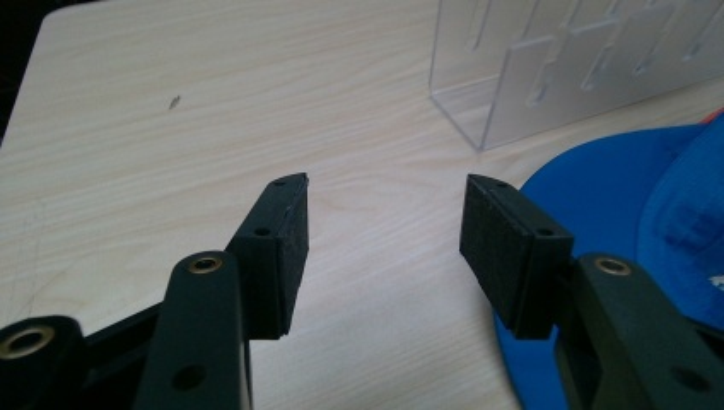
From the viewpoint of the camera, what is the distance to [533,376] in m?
0.14

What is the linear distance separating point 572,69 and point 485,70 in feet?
0.25

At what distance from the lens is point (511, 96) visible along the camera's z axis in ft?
0.64

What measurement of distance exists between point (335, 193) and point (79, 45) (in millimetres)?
291

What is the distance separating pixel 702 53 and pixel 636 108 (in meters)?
0.05

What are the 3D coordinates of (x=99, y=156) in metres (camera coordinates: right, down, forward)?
(-0.168, -0.031, 0.235)

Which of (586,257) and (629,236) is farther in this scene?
(629,236)

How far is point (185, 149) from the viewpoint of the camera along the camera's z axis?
0.777 ft

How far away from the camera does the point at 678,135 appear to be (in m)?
0.17

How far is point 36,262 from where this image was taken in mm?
187

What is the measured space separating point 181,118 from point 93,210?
0.08m

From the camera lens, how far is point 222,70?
292mm

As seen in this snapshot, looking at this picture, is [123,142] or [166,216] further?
[123,142]

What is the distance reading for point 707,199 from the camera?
160 mm

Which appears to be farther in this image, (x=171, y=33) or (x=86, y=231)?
(x=171, y=33)

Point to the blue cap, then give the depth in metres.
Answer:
[630, 212], 0.165 metres

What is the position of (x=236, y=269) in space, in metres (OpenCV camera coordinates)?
(-0.025, 0.013, 0.073)

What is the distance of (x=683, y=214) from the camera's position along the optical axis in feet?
0.53
